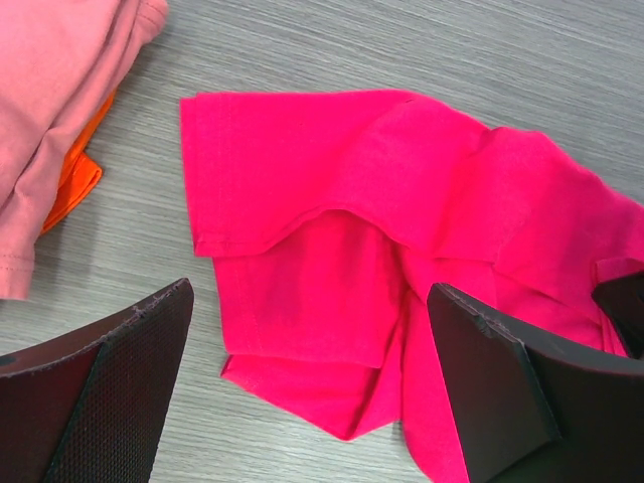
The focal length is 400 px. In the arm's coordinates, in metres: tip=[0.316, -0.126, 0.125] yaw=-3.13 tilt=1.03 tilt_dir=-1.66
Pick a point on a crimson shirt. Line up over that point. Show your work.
Crimson shirt: pixel (403, 231)
Spot straight below the gripper: (291, 295)
Error right in the picture ≈ 0.064 m
Error up in the picture ≈ 0.037 m
Picture right, in the arm's axes = (cos(yaw), sin(yaw)) = (cos(-3.13), sin(-3.13)) = (-1.000, -0.012)
Picture up, in the arm's axes = (-sin(yaw), cos(yaw)) = (0.012, -1.000)
Move = error right × picture right + error up × picture up = 0.064 × (-1.000, -0.012) + 0.037 × (0.012, -1.000) = (-0.064, -0.038) m
New position = tip + move = (0.316, -0.126) + (-0.064, -0.038) = (0.252, -0.164) m
Distance to move = √((-0.064)² + (-0.038)²) = 0.074 m
Already lined up (within 0.02 m)? 0.074 ≥ 0.02, so no
